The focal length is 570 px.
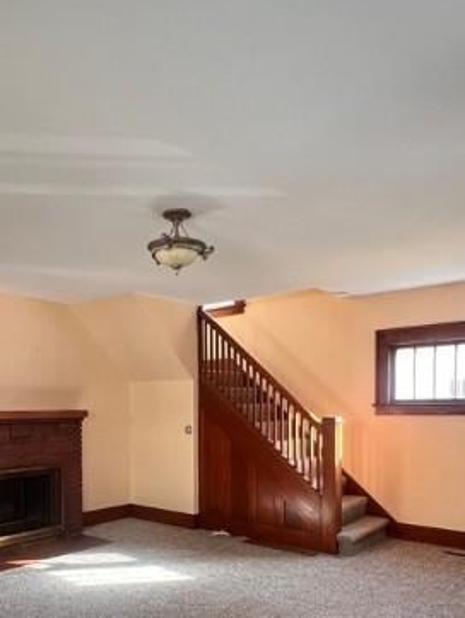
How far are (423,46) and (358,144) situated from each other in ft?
2.18

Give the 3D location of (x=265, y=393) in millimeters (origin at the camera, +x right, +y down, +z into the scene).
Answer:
(348, 967, 6172)

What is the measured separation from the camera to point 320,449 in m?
5.49

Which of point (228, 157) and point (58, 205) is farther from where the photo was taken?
point (58, 205)

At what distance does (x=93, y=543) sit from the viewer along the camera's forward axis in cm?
552

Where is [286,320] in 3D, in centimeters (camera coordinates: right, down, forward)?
(63, 21, 716)

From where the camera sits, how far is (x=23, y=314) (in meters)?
5.95

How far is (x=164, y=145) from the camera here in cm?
272

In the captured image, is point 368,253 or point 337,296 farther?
point 337,296

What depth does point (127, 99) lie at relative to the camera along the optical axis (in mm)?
2343

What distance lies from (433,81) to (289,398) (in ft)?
12.9

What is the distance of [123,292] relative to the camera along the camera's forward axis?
581cm

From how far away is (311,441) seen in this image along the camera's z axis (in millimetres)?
5588

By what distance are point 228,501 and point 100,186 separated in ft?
13.6

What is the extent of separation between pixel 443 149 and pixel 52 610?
364 cm

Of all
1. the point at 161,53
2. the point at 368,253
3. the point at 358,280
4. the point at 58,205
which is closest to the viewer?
the point at 161,53

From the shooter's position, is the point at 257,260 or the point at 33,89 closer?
the point at 33,89

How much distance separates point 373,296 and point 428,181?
3.22 meters

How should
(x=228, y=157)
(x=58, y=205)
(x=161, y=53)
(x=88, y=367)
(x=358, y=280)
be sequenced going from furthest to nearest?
(x=88, y=367), (x=358, y=280), (x=58, y=205), (x=228, y=157), (x=161, y=53)

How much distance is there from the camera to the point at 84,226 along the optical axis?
3719mm

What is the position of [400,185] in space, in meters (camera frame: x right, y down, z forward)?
(0.87, -0.60, 3.29)

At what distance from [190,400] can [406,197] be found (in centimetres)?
384

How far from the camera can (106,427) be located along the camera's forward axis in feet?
22.6
